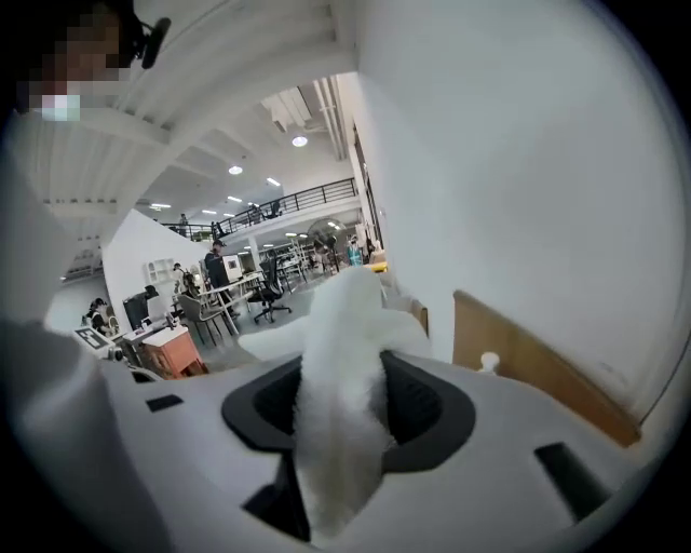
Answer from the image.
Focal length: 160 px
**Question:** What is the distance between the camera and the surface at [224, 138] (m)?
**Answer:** About 3.715 metres from the camera.

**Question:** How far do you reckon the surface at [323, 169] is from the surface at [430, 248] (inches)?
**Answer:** 258.8 inches or so.

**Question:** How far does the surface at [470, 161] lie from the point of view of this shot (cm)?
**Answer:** Around 31.7 centimetres.

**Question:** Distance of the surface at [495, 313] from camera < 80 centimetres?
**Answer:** yes

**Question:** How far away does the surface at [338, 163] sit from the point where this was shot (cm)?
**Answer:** The camera is 576.0 centimetres from the surface at [338, 163].

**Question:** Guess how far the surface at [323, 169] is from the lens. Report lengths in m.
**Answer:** The surface at [323, 169] sits about 5.833 metres away.

